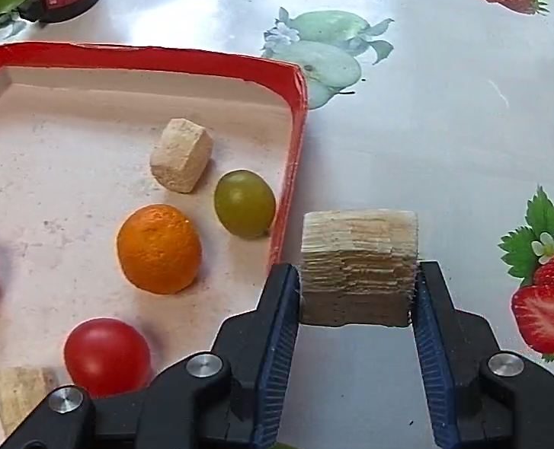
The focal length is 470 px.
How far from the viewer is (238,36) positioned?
27.2 cm

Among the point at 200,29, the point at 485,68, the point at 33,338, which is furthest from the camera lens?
the point at 200,29

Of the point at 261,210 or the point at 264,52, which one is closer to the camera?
the point at 261,210

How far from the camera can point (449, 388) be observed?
74 millimetres

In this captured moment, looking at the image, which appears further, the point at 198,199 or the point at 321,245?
the point at 198,199

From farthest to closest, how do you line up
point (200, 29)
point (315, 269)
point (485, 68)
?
point (200, 29)
point (485, 68)
point (315, 269)

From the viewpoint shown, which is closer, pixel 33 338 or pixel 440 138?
pixel 33 338

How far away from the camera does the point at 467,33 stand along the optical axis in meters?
0.269

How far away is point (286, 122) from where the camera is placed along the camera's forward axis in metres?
0.233

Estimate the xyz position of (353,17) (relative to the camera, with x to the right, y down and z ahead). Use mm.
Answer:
(47, -133, 279)

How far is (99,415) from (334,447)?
108mm

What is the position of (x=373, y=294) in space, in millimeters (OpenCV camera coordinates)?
(22, 17, 107)

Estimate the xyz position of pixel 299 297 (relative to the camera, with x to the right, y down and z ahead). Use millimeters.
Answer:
(5, 18, 115)

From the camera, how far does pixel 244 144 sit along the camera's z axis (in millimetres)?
228

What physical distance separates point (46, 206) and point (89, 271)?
0.045 metres

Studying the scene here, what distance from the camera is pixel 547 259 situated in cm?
19.0

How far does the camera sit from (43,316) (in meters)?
0.186

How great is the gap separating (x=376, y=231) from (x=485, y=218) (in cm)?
12.0

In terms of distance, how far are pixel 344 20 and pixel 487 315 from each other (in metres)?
0.201

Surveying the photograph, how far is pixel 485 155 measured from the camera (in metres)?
0.220

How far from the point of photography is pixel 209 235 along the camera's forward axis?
204 mm

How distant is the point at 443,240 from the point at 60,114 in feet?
0.700

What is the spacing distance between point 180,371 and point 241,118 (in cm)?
17.3
